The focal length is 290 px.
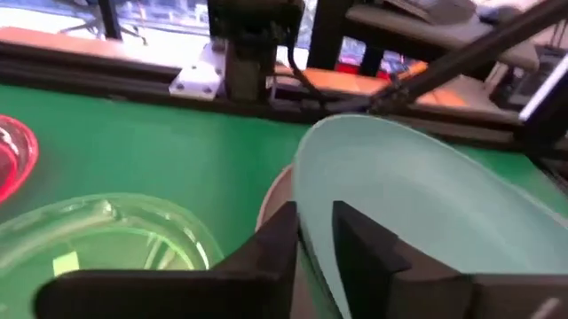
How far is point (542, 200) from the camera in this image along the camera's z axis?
29.0 centimetres

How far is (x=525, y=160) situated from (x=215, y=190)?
0.367 metres

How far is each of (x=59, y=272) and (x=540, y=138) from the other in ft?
1.614

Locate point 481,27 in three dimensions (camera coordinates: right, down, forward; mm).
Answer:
(438, -306, 639)

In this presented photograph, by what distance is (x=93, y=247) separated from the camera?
0.588ft

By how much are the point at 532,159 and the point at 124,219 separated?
449 mm

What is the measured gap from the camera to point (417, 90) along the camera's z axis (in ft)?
1.039

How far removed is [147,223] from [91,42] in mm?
336

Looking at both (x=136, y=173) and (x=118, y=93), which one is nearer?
(x=136, y=173)

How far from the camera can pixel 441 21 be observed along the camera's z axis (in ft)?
2.024

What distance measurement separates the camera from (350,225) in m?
0.084

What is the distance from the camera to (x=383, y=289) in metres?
0.062

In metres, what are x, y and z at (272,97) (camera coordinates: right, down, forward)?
(-0.017, -0.075, 0.334)

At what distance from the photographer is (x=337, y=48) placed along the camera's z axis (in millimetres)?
672

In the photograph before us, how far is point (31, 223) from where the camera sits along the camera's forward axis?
0.609 ft

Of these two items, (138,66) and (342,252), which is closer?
(342,252)

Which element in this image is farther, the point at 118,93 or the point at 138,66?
the point at 138,66
